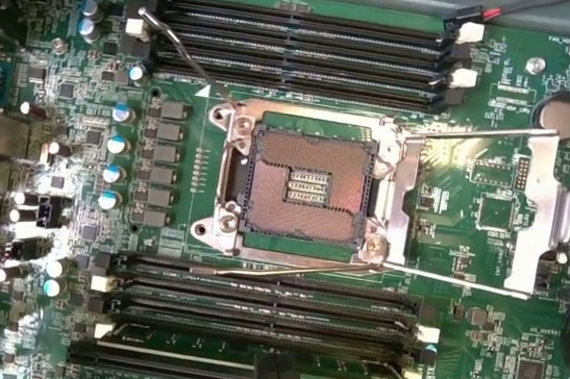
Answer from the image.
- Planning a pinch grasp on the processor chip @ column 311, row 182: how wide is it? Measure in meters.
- 0.057 meters
